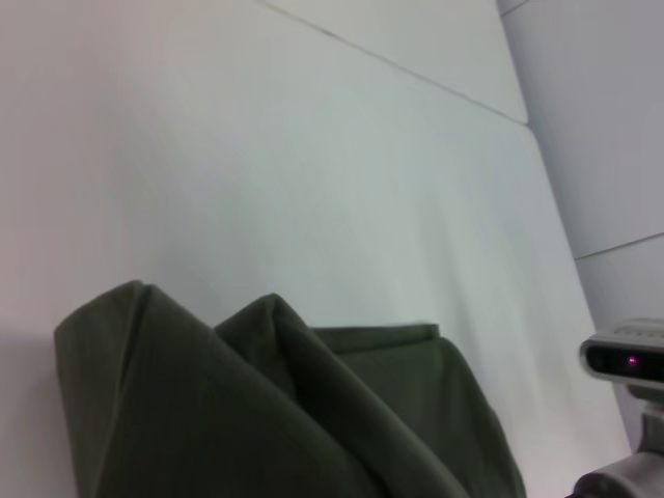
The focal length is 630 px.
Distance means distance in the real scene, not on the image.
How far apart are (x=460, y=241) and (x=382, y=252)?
0.146 m

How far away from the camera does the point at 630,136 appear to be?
85.2 cm

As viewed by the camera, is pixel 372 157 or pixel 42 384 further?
pixel 372 157

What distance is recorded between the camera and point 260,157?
0.427 metres

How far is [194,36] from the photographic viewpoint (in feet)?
1.354

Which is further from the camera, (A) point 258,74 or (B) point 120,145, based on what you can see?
(A) point 258,74

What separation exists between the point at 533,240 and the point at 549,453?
266mm

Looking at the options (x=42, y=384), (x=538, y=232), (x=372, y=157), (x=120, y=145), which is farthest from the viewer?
(x=538, y=232)

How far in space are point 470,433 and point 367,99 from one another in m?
0.299

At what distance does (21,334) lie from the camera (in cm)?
27.1

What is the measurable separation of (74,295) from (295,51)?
0.940 feet

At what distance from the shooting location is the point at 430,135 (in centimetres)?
64.5

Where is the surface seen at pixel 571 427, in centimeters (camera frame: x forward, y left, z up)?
(68.6, -26.4, -18.8)

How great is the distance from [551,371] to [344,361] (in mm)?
361

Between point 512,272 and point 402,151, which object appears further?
point 512,272

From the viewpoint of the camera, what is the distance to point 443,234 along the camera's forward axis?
0.600 metres

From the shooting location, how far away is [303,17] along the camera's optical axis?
52.4 cm

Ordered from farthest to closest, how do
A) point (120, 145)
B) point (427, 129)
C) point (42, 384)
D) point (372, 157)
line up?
point (427, 129) > point (372, 157) > point (120, 145) > point (42, 384)

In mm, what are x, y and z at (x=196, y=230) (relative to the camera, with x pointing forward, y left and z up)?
(362, 74, 13)

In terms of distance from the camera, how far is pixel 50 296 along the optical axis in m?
0.286

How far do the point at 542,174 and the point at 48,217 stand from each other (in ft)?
2.409

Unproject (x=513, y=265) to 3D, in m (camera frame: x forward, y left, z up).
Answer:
(0.708, -0.209, -0.013)

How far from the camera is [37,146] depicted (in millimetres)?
303
